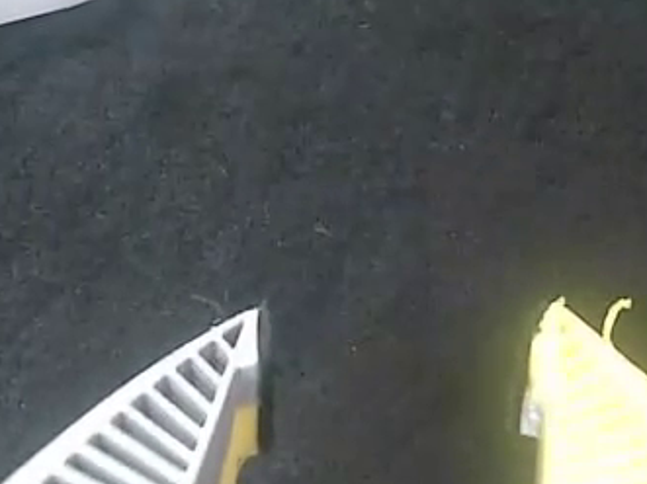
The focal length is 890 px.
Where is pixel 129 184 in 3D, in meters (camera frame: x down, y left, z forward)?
(-0.012, 0.041, 0.191)

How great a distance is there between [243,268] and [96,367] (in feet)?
0.114

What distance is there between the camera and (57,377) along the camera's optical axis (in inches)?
7.04

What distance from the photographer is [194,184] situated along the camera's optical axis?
191mm

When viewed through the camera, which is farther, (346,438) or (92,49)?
(92,49)

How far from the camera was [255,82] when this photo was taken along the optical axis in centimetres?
19.9

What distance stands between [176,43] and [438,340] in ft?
0.292

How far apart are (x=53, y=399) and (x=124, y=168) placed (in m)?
0.050

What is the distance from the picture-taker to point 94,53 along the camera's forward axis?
7.93 inches

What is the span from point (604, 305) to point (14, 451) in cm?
12.0

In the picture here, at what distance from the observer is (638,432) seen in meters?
0.098

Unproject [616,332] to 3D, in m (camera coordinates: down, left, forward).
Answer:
(0.019, -0.060, 0.181)

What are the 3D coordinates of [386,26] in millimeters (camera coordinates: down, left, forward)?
(-50, -14, 204)

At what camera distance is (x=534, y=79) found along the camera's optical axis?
199mm

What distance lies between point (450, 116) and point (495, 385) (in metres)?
0.060

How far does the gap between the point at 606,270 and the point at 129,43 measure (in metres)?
0.116

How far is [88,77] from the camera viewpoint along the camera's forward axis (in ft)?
0.655

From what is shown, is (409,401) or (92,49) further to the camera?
(92,49)

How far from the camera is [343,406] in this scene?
177 millimetres

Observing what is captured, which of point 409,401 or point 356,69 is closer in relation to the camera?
point 409,401

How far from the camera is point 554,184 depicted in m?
0.191
